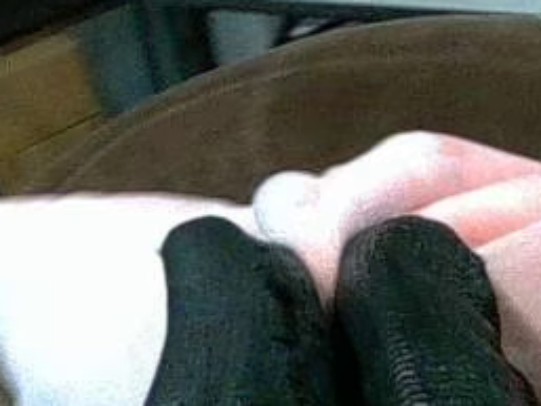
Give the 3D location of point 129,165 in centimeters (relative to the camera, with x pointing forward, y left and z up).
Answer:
(80.0, 13.3, 3.6)

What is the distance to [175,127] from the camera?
0.803 metres

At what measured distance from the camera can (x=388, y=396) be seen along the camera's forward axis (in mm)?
68

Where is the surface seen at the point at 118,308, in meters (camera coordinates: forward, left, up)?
(0.125, 0.022, -0.015)

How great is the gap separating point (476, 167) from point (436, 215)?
14mm

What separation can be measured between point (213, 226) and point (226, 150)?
69.3 centimetres

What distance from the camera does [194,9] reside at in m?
1.095

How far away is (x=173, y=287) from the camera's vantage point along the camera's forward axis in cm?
8.4

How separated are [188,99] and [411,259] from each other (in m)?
0.746

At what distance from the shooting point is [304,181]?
11.3 cm

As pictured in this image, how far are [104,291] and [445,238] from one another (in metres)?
0.064

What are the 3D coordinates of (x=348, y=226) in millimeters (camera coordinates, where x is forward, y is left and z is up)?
(99, -9, -3)

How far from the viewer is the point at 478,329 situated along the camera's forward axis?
0.074 m

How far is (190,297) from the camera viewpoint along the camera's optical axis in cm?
7.9

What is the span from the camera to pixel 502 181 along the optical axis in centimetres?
11.0

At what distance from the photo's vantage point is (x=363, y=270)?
0.280ft
